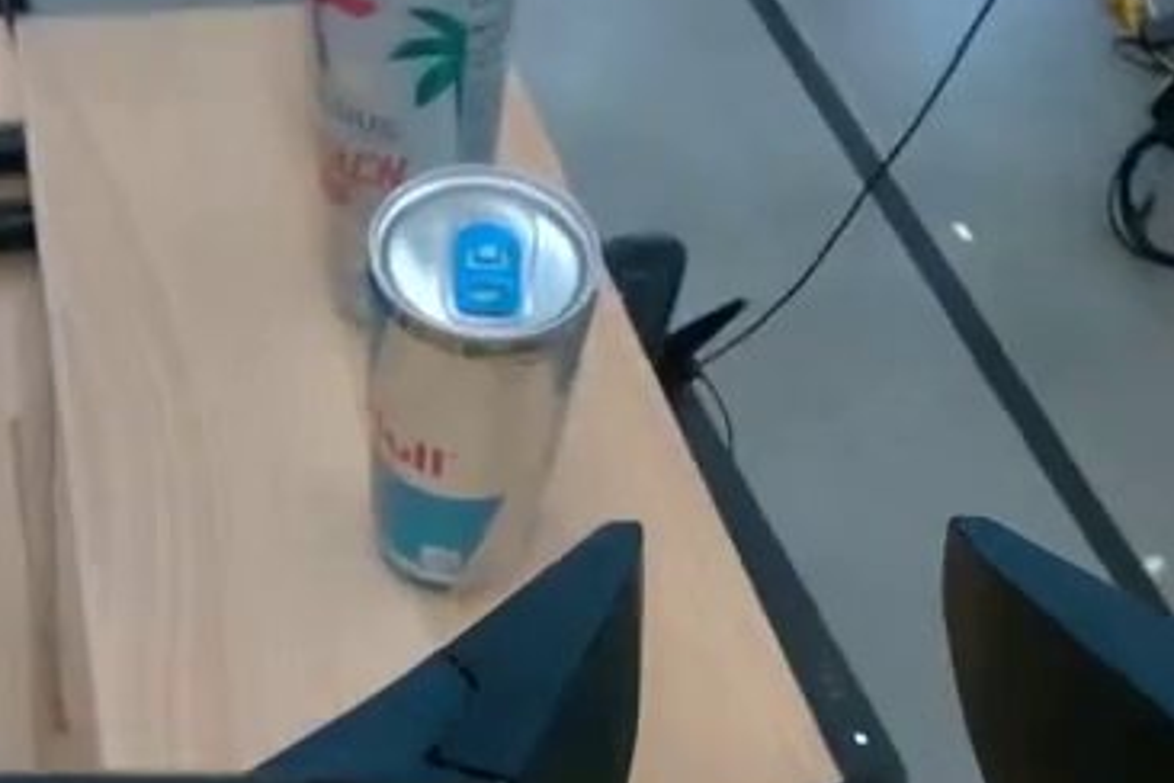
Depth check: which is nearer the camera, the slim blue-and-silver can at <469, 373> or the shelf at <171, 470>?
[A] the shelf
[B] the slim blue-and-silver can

B

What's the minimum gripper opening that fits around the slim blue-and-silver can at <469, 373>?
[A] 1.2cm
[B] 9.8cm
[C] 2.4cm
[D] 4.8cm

D

